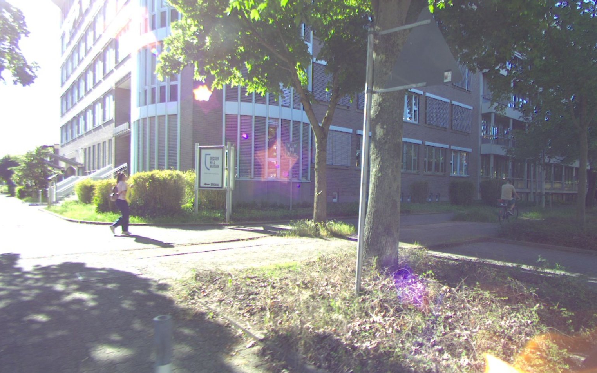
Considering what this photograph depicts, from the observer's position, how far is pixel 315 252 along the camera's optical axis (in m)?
7.72

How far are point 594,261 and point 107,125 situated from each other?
3080cm

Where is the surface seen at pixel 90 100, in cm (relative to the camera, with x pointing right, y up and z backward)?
(-1804, 714, -3452)

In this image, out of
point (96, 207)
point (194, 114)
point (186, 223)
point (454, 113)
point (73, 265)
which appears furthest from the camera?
point (454, 113)

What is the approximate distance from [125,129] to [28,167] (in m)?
12.1

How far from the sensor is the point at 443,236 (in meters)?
10.8

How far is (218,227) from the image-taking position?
11.6 metres

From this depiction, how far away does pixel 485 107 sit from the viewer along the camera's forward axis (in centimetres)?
3434

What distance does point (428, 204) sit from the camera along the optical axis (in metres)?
22.1

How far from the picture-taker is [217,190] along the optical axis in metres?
14.2

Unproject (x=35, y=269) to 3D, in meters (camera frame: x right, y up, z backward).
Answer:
(-3.91, -1.20, -5.89)

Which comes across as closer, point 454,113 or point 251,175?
point 251,175

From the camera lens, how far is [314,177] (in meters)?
22.3

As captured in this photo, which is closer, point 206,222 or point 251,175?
point 206,222

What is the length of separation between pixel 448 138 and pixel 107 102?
1056 inches

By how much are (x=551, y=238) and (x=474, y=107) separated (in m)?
25.9

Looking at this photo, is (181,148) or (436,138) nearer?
(181,148)

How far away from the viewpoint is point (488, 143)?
112 ft

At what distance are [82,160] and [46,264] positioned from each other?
36.0m

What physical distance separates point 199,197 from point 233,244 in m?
5.89

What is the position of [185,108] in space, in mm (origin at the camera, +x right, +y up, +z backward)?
(-5251, 3492, -18404)

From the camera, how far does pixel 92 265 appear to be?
6270mm

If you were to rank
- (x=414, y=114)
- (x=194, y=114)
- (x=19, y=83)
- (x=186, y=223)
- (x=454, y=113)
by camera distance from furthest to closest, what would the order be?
(x=454, y=113)
(x=414, y=114)
(x=194, y=114)
(x=186, y=223)
(x=19, y=83)
